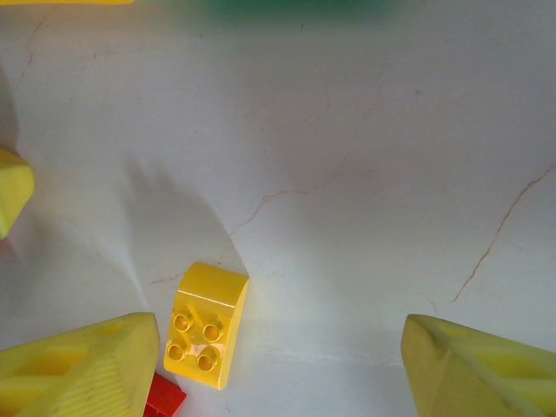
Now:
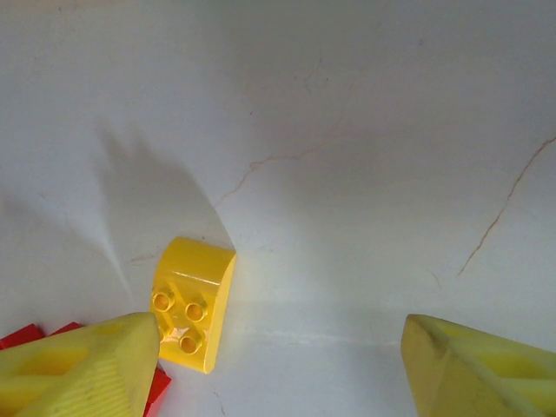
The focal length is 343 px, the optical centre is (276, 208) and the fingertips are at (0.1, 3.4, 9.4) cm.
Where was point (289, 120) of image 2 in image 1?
[299, 158]
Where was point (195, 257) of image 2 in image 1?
[212, 281]
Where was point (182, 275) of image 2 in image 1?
[200, 298]
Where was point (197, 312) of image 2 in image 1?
[214, 333]
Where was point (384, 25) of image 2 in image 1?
[385, 76]
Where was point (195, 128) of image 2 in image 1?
[214, 164]
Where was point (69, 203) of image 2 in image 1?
[95, 229]
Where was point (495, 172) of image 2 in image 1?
[486, 208]
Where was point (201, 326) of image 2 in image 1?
[217, 345]
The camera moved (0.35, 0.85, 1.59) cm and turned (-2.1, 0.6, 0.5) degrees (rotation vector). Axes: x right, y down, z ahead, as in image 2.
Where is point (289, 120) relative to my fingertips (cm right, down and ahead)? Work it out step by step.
Match in image 1: (299, 158)
Lens distortion: small
With the camera's turn undone = (299, 158) rotated by (2.1, -0.6, -0.5) degrees = (295, 145)
Shift in y = 145 − 120 = 25 px
Pixels from centre = 145 − 208 = -63 px
Depth = (focal length × move down − pixels from centre × move ahead) / shift = (343 × 0.85 − (-63) × 1.59) / 25 = (291.55 − (-100.17)) / 25 = 391.72 / 25 = 15.7 cm
Right of the camera = (x − centre x) × depth / focal length = (289 − 276) × 15.7 / 343 = 0.6 cm
Down from the camera = (y − centre y) × depth / focal length = (120 − 208) × 15.7 / 343 = -4.0 cm
From the fingertips = (right, down, depth) − fingertips = (0.6, -4.0, 15.7) − (0.1, 3.4, 9.4) = (0.5, -7.4, 6.3) cm
Is that point where the fingertips would close? no
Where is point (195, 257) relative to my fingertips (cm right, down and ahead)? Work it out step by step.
Match in image 1: (212, 281)
Lens distortion: small
With the camera's turn undone = (212, 281) rotated by (2.1, -0.6, -0.5) degrees = (209, 269)
Shift in x = 209 − 195 = 14 px
Pixels from centre = 209 − 276 = -67 px
Depth = (focal length × move right − pixels from centre × move ahead) / shift = (343 × 0.35 − (-67) × 1.59) / 14 = (120.05 − (-106.53)) / 14 = 226.58 / 14 = 16.2 cm
Right of the camera = (x − centre x) × depth / focal length = (195 − 276) × 16.2 / 343 = -3.8 cm
Down from the camera = (y − centre y) × depth / focal length = (257 − 208) × 16.2 / 343 = 2.3 cm
From the fingertips = (right, down, depth) − fingertips = (-3.8, 2.3, 16.2) − (0.1, 3.4, 9.4) = (-3.9, -1.1, 6.8) cm
Is that point where the fingertips would close? no
